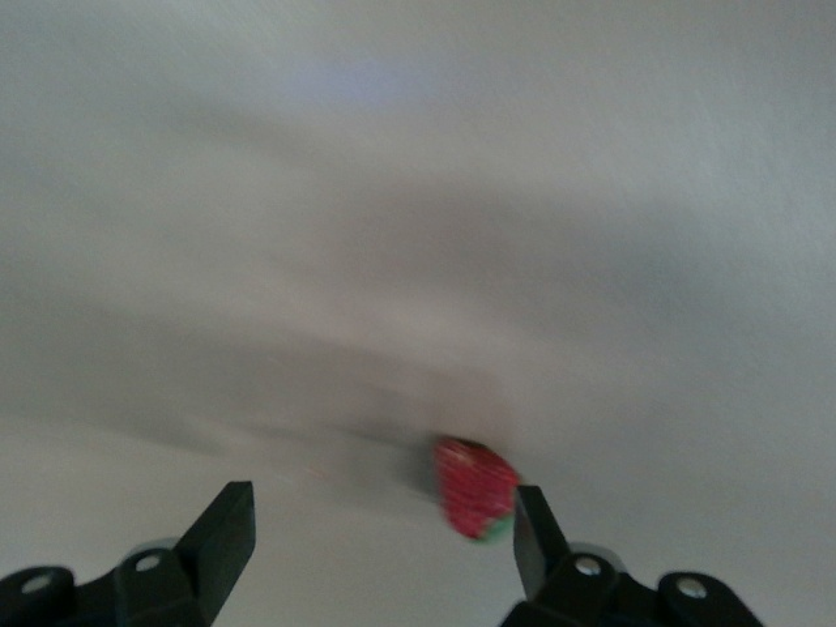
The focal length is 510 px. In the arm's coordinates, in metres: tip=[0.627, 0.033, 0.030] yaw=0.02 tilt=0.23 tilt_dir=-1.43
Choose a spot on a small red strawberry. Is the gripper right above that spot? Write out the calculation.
Small red strawberry: pixel (477, 482)
Where the gripper would land: (389, 442)
Gap right in the image ≈ 0.032 m
Gap up in the image ≈ -0.008 m
Image right, in the arm's axes = (cos(yaw), sin(yaw)) = (cos(0.02), sin(0.02)) = (1.000, 0.020)
Image up, in the arm's axes = (-sin(yaw), cos(yaw)) = (-0.020, 1.000)
Move = gap right × image right + gap up × image up = 0.032 × (1.000, 0.020) + (-0.008) × (-0.020, 1.000) = (0.032, -0.007) m
Target = tip + move = (0.627, 0.033) + (0.032, -0.007) = (0.659, 0.026) m
Distance to move = √(0.032² + (-0.007)²) = 0.033 m
Lined up (within 0.02 m)? 0.033 ≥ 0.02, so no
